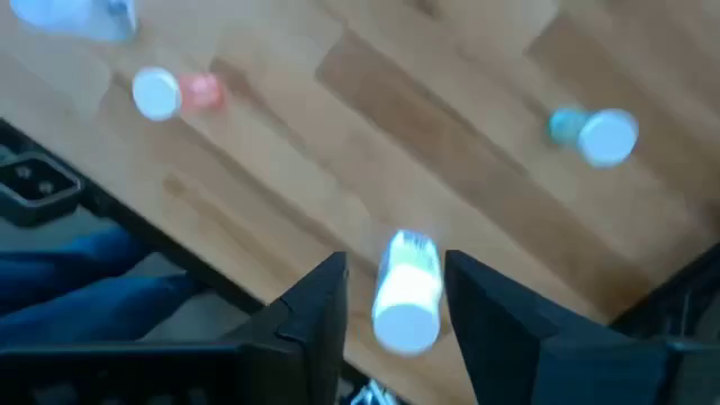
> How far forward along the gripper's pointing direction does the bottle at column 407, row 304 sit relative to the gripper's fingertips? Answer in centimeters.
Around 7.8 centimeters forward.
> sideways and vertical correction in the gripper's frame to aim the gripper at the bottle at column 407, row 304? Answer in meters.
It's 0.012 meters to the right and 0.071 meters down in the gripper's frame.
